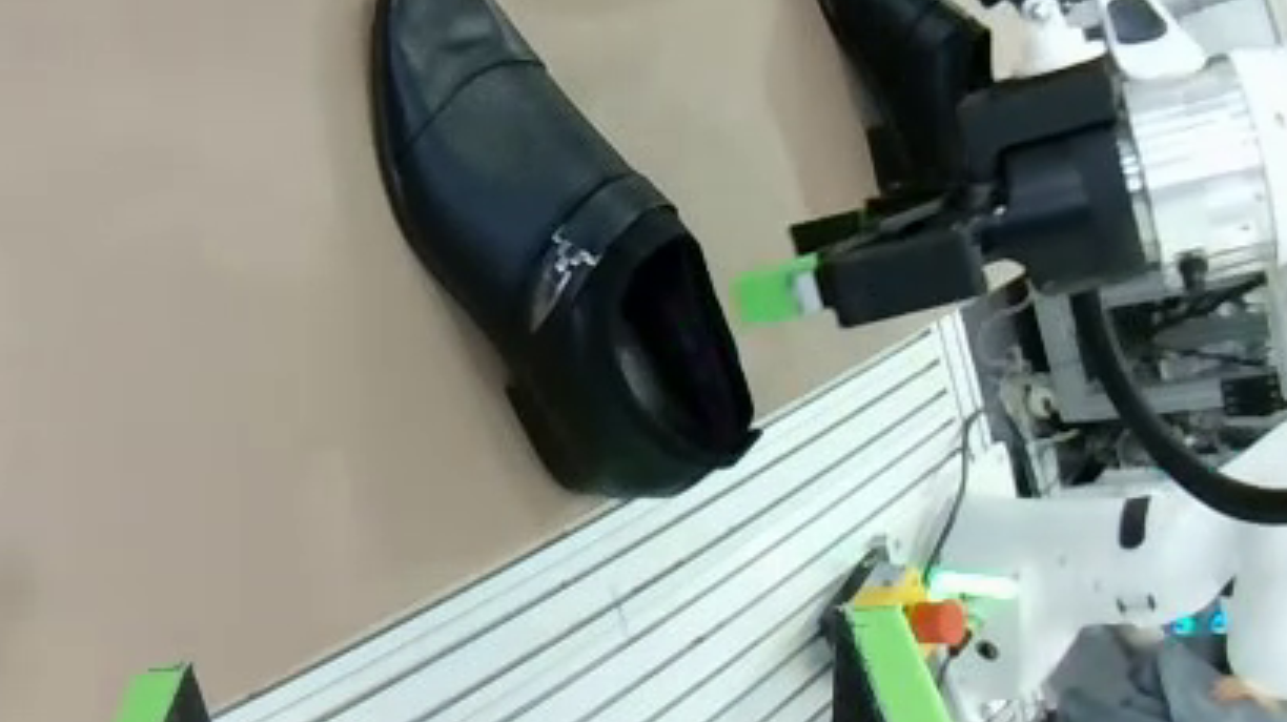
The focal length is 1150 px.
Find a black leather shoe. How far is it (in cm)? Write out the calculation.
Location: (553, 244)
Edge pixels: (447, 285), (632, 172)
Apparent span = √((632 − 447)² + (285 − 172)²) = 217 px
Actual span ≈ 9.8 cm
Depth = focal length × actual span / apparent span = 1150 × 9.8 / 217 = 51.9 cm
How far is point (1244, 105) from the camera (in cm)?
36.9
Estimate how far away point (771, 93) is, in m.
0.705
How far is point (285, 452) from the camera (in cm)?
47.0
